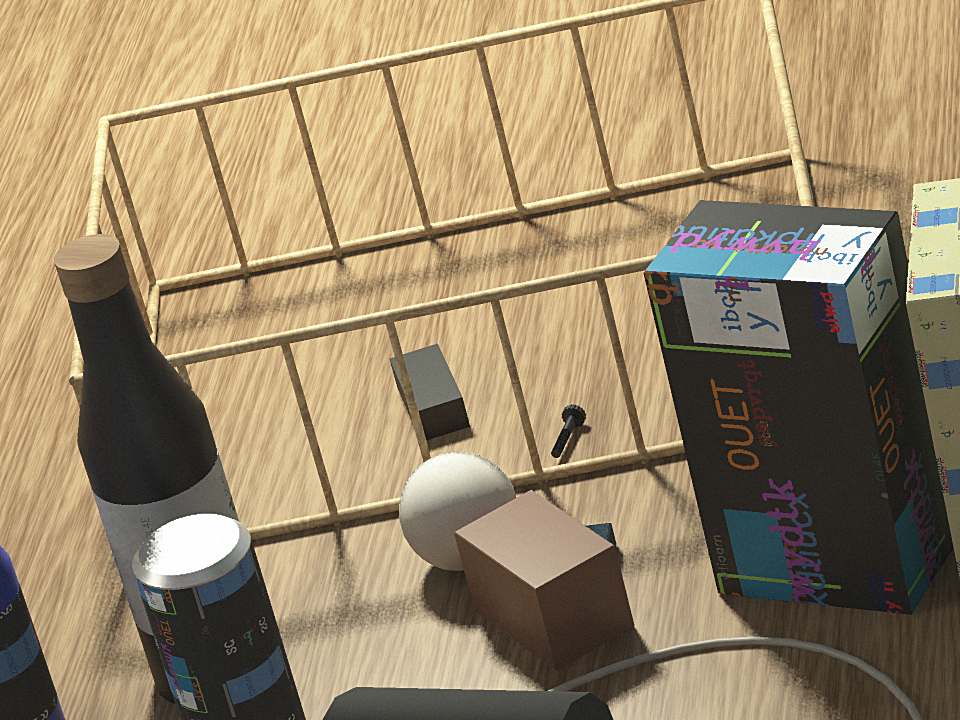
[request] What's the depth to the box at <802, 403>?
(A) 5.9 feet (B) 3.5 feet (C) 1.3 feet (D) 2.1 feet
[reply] A
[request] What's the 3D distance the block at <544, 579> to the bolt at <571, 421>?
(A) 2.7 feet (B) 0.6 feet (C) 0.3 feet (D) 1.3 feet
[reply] B
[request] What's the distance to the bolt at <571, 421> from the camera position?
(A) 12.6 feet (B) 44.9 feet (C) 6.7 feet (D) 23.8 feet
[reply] C
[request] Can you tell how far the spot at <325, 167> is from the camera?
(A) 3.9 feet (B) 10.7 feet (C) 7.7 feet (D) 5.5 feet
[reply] C
